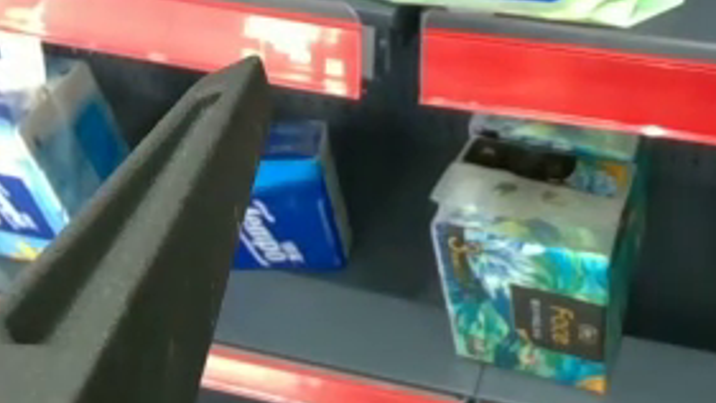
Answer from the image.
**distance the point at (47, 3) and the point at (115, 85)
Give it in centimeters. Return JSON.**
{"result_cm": 43.4}

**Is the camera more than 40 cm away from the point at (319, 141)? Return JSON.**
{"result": true}

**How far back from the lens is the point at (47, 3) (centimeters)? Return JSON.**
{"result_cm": 51.0}

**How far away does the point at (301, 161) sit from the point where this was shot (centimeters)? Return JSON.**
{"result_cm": 75.9}

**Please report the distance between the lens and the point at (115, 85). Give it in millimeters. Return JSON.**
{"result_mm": 937}

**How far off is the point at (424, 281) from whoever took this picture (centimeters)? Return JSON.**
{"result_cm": 81.2}

